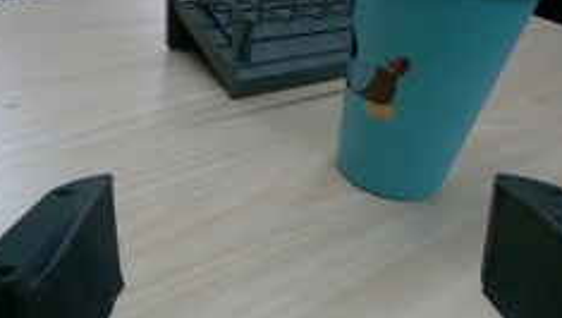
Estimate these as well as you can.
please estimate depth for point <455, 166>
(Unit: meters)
0.31 m

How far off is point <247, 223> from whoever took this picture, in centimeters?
24 cm

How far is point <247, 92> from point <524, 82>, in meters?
0.25 m

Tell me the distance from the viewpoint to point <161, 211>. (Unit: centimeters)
23 cm

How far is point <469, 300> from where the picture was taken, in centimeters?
22 cm

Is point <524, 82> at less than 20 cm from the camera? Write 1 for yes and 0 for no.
0

